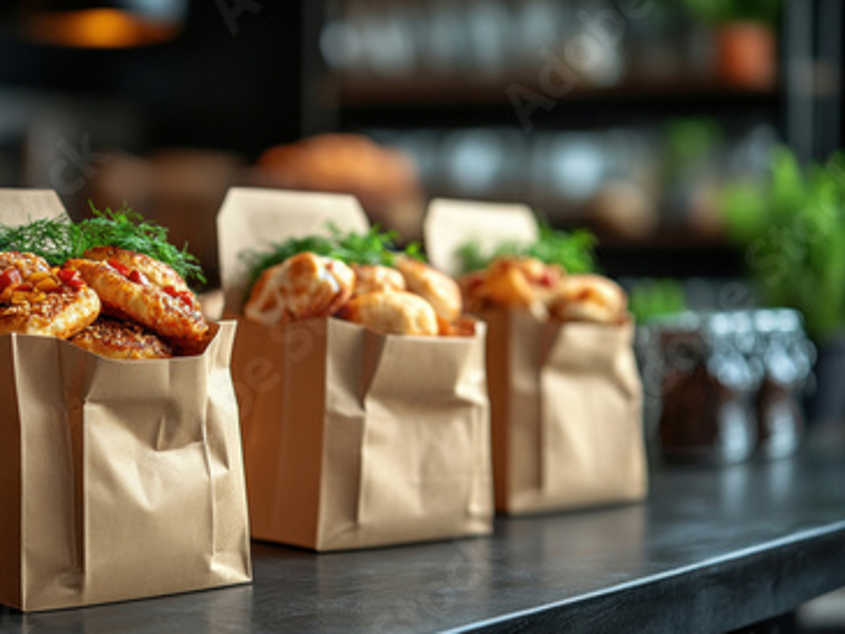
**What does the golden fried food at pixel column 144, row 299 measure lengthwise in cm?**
Somewhere around 9 cm.

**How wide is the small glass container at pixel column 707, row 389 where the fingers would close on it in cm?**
Close to 8 cm.

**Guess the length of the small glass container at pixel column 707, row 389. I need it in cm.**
Estimated 13 cm.

